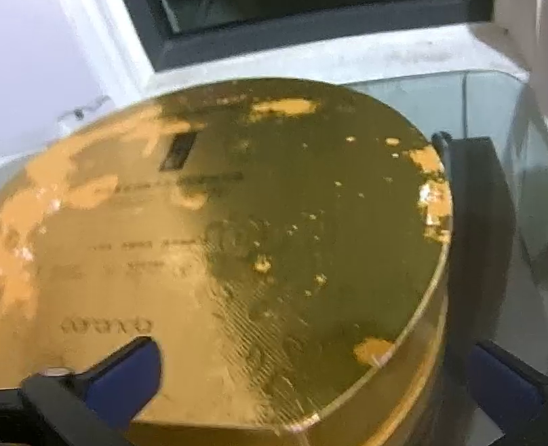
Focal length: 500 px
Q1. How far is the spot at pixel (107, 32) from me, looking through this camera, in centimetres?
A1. 58.8 centimetres.

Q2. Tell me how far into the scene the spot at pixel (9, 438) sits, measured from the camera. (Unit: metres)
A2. 0.080 metres.

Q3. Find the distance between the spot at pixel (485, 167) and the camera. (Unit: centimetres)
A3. 46.4 centimetres.

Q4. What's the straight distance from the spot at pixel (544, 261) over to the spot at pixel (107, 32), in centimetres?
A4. 55.6 centimetres.

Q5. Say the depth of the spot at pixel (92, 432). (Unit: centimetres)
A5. 7.2 centimetres.

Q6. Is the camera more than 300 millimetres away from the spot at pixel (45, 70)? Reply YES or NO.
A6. YES.

